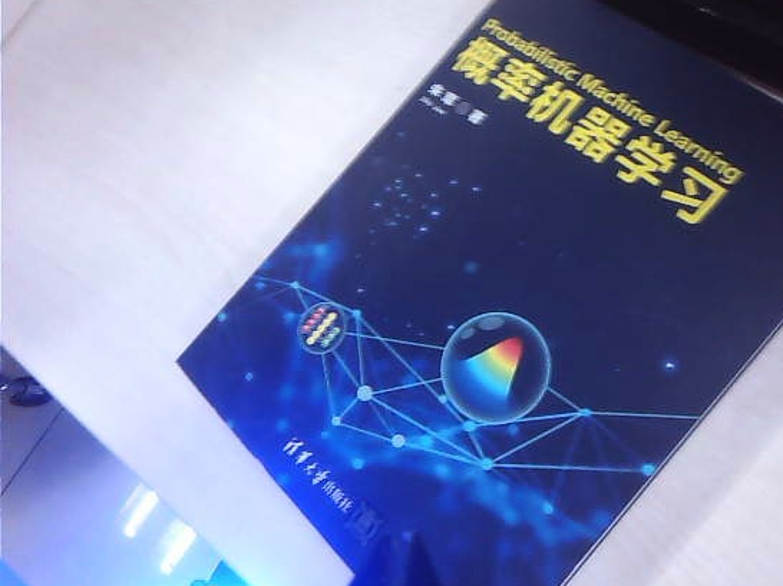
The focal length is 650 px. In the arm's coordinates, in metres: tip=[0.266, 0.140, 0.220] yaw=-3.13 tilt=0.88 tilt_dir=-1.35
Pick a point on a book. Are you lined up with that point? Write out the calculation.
Book: at (489, 334)
Going straight down, the gripper lands at: (555, 514)
Offset right in the picture ≈ -0.026 m
Offset up in the picture ≈ 0.072 m
Picture right, in the arm's axes = (cos(yaw), sin(yaw)) = (cos(-3.13), sin(-3.13)) = (-1.000, -0.012)
Picture up, in the arm's axes = (-sin(yaw), cos(yaw)) = (0.012, -1.000)
Move = offset right · picture right + offset up · picture up = -0.026 · (-1.000, -0.012) + 0.072 · (0.012, -1.000) = (0.027, -0.072) m
Target = tip + move = (0.266, 0.140) + (0.027, -0.072) = (0.293, 0.068) m
Length of the move = √(0.027² + (-0.072)²) = 0.077 m
Lined up (within 0.02 m)? 0.077 ≥ 0.02, so no
